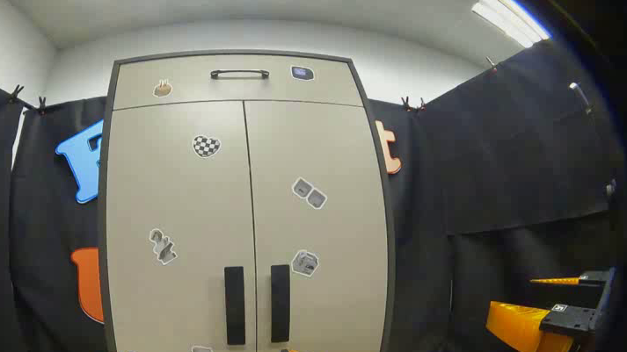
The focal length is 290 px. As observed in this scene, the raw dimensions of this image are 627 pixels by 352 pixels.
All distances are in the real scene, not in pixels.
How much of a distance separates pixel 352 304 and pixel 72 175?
3.196 ft

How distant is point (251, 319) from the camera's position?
398mm

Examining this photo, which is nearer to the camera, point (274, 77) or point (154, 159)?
point (154, 159)

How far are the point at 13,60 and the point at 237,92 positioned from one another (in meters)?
1.60

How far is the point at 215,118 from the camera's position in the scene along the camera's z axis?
47.8 centimetres

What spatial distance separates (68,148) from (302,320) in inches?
39.14

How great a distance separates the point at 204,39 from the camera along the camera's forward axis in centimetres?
147.4

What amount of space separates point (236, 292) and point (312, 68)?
53.4cm

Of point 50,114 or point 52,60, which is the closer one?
point 50,114

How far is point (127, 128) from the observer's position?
0.42 meters

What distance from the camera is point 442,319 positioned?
812mm

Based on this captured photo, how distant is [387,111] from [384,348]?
0.85 meters

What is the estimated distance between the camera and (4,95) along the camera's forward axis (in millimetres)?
552

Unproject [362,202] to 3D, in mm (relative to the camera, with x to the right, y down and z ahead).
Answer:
(92, 51, 516)

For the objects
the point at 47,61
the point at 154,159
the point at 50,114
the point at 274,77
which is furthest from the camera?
the point at 47,61

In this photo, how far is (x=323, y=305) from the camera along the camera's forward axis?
0.45 metres

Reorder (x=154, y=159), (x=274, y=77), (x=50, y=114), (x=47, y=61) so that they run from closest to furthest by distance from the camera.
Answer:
1. (x=154, y=159)
2. (x=274, y=77)
3. (x=50, y=114)
4. (x=47, y=61)

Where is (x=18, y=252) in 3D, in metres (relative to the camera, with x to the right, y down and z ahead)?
(-0.967, 0.241, 0.515)

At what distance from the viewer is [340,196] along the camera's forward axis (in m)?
0.52

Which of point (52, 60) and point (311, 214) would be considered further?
point (52, 60)

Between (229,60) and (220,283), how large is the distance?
497 millimetres

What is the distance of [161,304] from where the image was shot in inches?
13.72

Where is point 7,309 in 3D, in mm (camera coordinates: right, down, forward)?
(-913, 430, 371)
